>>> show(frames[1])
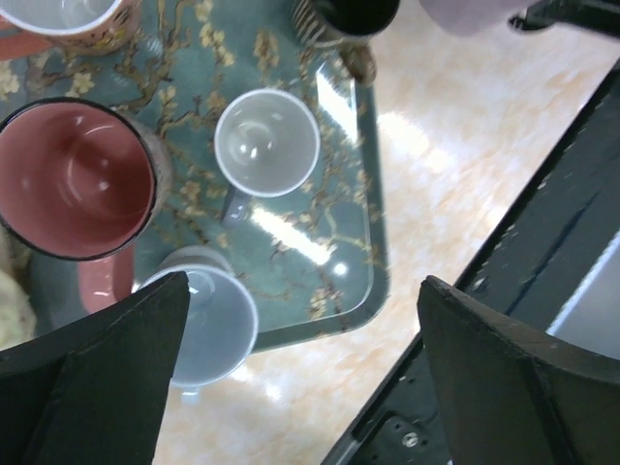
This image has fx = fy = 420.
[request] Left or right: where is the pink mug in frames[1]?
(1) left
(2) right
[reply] 1
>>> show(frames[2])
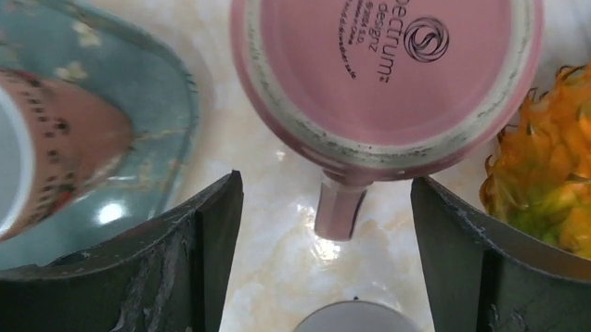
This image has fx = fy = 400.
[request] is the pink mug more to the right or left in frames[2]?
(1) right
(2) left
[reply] 1
